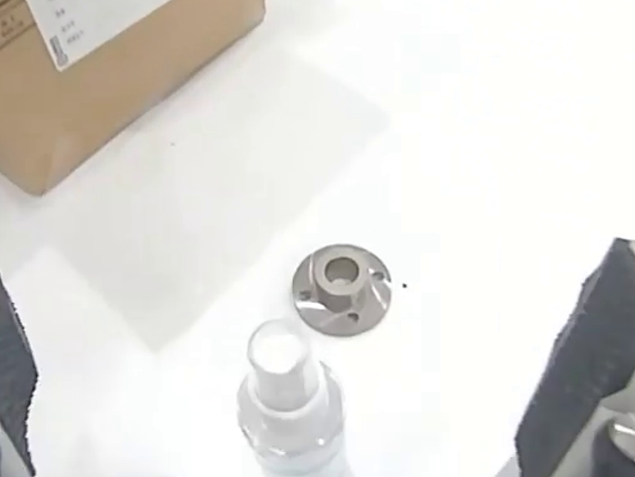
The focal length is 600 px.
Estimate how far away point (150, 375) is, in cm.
32.4
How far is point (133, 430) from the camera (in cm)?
30.8
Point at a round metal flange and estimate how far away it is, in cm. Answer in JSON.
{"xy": [340, 293], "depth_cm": 31.8}
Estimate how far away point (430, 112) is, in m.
0.410
